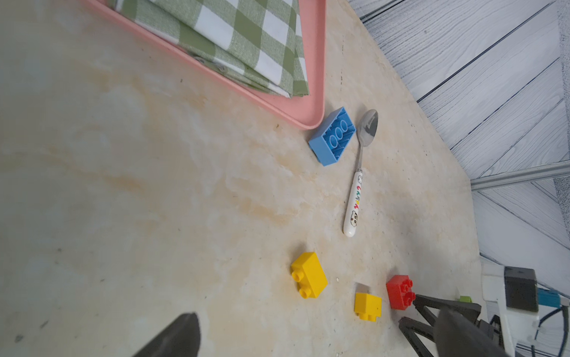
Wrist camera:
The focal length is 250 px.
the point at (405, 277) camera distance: 0.326 m
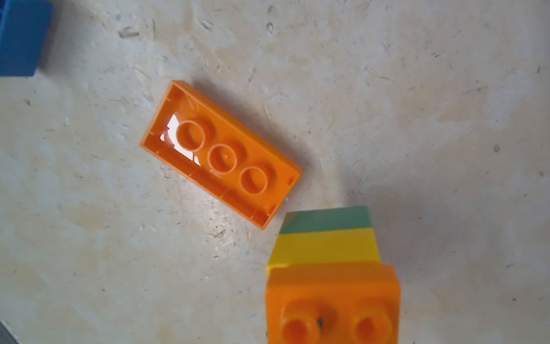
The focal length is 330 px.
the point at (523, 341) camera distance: 0.160 m
